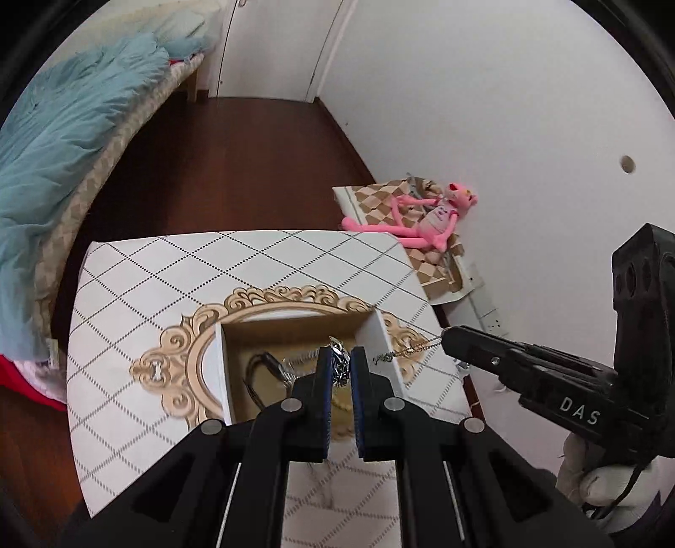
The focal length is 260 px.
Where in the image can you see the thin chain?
(406,350)

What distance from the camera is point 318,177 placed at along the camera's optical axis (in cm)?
128.0

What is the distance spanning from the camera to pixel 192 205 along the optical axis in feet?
3.025

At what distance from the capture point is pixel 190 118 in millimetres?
1273

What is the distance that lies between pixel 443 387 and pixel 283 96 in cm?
239.1

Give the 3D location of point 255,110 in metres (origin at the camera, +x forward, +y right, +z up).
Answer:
(1.546, -0.631, 1.325)

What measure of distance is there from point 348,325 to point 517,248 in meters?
0.623

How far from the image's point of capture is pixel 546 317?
0.550 metres

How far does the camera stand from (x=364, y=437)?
7.1cm

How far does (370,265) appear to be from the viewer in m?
0.430

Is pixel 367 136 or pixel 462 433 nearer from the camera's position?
pixel 462 433

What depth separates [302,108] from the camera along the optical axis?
1.776 metres

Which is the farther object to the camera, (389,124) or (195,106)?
(195,106)

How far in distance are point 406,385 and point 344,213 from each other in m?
0.659

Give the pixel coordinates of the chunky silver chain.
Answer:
(339, 366)

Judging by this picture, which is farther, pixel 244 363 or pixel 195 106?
pixel 195 106

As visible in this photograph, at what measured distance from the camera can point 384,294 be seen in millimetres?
407

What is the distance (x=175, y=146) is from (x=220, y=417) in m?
1.475

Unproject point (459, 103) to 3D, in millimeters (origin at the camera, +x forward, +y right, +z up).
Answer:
(692, 437, 664)

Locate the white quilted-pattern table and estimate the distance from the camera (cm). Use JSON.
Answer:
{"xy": [177, 269], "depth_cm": 31.1}
